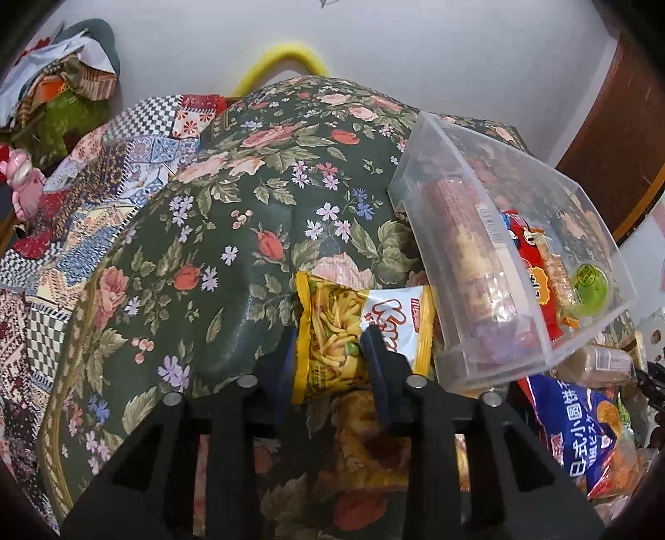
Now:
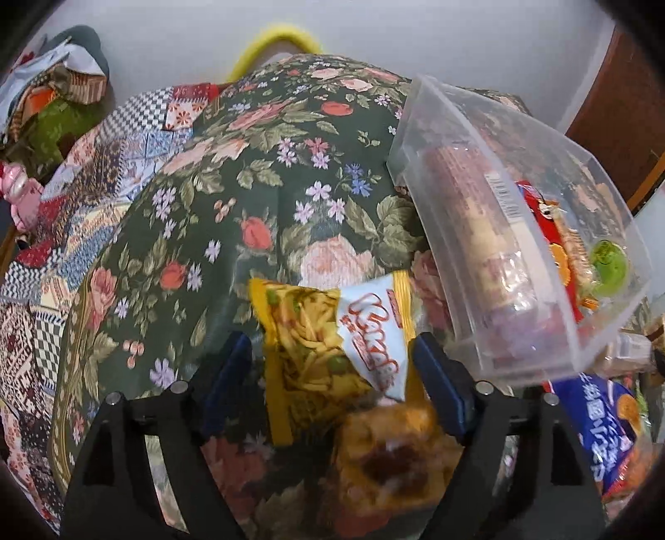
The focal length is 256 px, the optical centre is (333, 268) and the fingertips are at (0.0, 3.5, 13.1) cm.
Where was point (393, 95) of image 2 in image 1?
[396, 126]
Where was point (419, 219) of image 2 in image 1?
[415, 243]
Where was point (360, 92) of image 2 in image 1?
[366, 121]
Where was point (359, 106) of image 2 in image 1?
[365, 136]
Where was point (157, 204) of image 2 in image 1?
[174, 210]
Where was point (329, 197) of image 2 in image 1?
[337, 218]
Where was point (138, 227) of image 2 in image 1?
[153, 231]
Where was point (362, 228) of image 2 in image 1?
[364, 248]
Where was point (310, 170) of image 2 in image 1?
[321, 190]
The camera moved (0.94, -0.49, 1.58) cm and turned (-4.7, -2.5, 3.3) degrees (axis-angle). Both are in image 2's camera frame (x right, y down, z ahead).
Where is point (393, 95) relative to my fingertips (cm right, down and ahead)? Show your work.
In image 1: (396, 126)
Lens distortion: too large to triangulate
Depth by eye ≈ 21.0 cm
Right of the camera ≈ 6.1 cm
Down from the camera ≈ -17.5 cm
From the fingertips = (right, down, depth) − fingertips = (6.1, -17.5, 21.0) − (0.0, 3.5, 13.1) = (6.1, -21.0, 7.9) cm
Between the fingers? no
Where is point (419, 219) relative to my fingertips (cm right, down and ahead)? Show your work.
In image 1: (415, 243)
Lens distortion: small
Without the rotation = (415, 243) rotated by (4.7, 2.5, -3.3) degrees = (426, 216)
Disparity in x = 426 − 419 = 7 px, too small to triangulate
Depth by eye ≈ 16.0 cm
Right of the camera ≈ 5.6 cm
Down from the camera ≈ -3.2 cm
From the fingertips = (right, down, depth) − fingertips = (5.6, -3.2, 16.0) − (0.0, 3.5, 13.1) = (5.6, -6.7, 2.9) cm
Between the fingers? no
